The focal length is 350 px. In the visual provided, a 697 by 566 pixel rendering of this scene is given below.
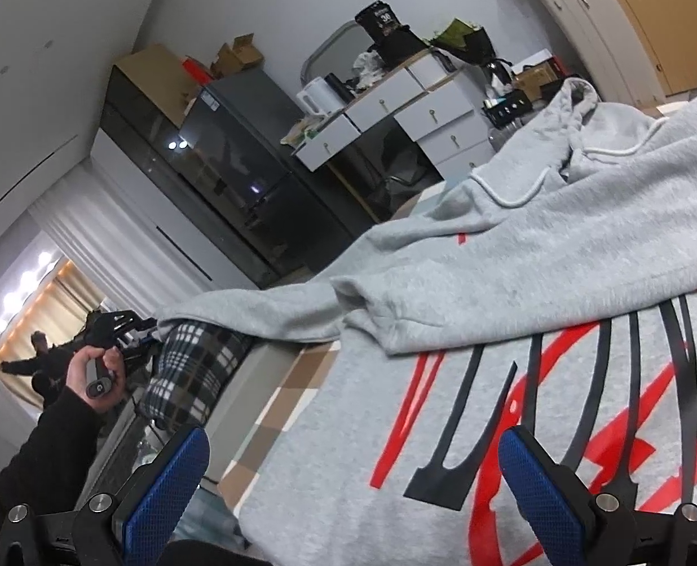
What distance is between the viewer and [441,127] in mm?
1341

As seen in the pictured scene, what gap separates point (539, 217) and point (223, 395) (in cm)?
48.4

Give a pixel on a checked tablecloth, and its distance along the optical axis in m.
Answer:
(288,402), 0.441 m

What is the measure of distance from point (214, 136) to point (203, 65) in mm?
654

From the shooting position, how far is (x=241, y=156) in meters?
1.871

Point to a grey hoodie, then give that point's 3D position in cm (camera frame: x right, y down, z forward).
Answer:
(542, 385), at (12.6, 6.3, 19.4)

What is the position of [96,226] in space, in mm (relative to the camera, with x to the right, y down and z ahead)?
(-2347, -608, 2622)

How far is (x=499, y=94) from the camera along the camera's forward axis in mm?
1037

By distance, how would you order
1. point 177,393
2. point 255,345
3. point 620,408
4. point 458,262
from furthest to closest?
point 255,345 > point 177,393 > point 458,262 > point 620,408

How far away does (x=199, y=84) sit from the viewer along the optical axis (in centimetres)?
189.5

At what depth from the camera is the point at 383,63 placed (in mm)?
1339

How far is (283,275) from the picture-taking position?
2.705 meters

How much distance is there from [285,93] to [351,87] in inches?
26.51

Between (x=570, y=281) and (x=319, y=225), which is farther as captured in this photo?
(x=319, y=225)

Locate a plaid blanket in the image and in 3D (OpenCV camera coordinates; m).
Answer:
(186, 374), at (-0.234, 0.126, 0.452)

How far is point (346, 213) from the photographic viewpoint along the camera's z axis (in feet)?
6.491

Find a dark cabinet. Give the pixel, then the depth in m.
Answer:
[231,160], 1.928 m

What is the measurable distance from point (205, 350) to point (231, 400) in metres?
0.083

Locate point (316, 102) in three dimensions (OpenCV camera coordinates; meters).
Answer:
(-0.151, -0.859, 1.491)

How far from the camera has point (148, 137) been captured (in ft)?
7.145

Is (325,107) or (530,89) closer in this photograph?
(530,89)
